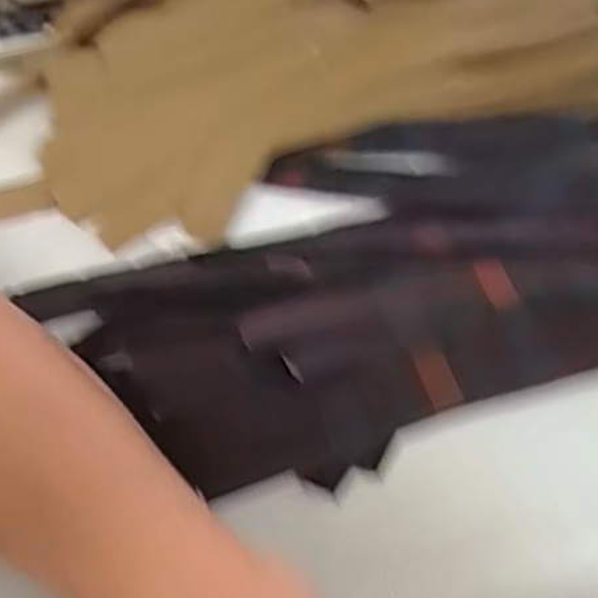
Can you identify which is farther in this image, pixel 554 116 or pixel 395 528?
pixel 554 116

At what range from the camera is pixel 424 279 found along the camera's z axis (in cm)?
29.2

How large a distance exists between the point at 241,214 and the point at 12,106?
136 mm

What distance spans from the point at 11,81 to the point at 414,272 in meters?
0.23

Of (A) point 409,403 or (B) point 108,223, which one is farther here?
(B) point 108,223

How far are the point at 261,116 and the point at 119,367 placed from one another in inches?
5.39

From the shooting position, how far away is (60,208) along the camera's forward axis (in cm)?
34.0

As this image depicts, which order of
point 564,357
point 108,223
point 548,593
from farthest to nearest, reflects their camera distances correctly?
1. point 108,223
2. point 564,357
3. point 548,593

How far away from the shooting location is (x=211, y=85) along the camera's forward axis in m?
0.36

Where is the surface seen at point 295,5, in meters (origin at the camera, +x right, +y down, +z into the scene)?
(-0.002, -0.133, 0.365)

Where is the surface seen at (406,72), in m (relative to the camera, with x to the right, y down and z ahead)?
(0.048, -0.102, 0.365)

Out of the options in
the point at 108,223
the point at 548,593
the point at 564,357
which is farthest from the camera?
the point at 108,223

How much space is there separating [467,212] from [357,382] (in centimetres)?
9.1

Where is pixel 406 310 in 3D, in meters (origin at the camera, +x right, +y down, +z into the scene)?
(0.037, 0.004, 0.283)

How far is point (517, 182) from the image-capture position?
0.33m

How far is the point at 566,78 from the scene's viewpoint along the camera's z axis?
0.37 meters

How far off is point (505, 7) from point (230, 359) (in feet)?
0.75

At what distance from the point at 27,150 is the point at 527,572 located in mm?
265

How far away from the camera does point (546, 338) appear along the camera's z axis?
286 millimetres

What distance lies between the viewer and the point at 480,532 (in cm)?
26.3

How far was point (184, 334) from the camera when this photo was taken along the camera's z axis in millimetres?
283

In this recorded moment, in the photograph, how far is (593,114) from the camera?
14.21 inches
